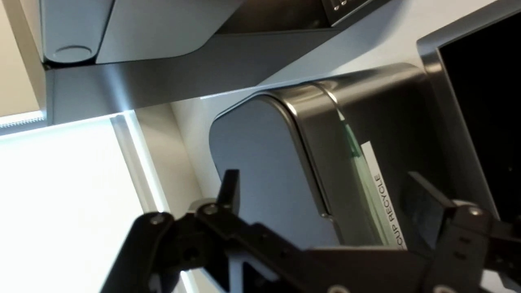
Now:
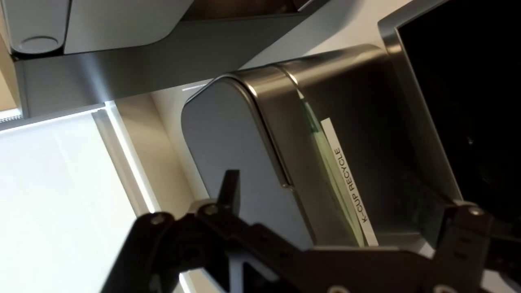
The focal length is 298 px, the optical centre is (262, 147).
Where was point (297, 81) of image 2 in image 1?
[336, 100]
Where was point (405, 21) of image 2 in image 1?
[447, 41]
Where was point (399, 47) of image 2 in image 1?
[439, 67]
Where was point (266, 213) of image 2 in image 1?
[299, 242]
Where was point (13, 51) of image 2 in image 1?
[45, 60]
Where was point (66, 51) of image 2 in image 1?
[98, 61]
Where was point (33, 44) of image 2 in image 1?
[66, 53]
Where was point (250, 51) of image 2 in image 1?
[277, 64]
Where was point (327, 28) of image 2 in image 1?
[360, 44]
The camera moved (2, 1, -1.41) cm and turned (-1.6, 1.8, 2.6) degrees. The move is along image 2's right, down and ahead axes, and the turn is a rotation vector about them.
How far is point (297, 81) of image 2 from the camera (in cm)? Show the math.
In image 1: (336, 100)
Lens distortion: small
With the camera's turn undone = (336, 100) rotated by (1.6, -1.8, -2.6) degrees = (324, 89)
Shift in x = 324 − 297 = 27 px
Pixels from centre = 324 − 262 = 62 px
Depth = (focal length × move right − pixels from centre × move ahead) ÷ shift = (298 × 2 − 62 × (-1.41)) ÷ 27 = (596 − (-87.42)) ÷ 27 = 683.42 ÷ 27 = 25.3 cm
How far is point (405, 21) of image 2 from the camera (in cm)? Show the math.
In image 1: (447, 41)
Lens distortion: small
With the camera's turn undone = (447, 41) rotated by (1.6, -1.8, -2.6) degrees = (431, 26)
Shift in x = 431 − 405 = 26 px
Pixels from centre = 431 − 262 = 169 px
Depth = (focal length × move right − pixels from centre × move ahead) ÷ shift = (298 × 2 − 169 × (-1.41)) ÷ 26 = (596 − (-238.29)) ÷ 26 = 834.29 ÷ 26 = 32.1 cm
